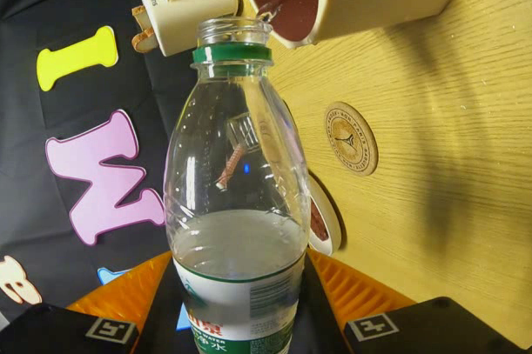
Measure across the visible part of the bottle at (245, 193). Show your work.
Real size ~ 5.7 cm
Opposite edges: (164, 201), (308, 188)
Size in pixels = sqrt((308 - 164)**2 + (201 - 188)**2) = 145 px
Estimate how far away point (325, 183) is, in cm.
44.4
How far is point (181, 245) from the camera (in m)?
0.103
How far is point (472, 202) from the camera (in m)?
0.161
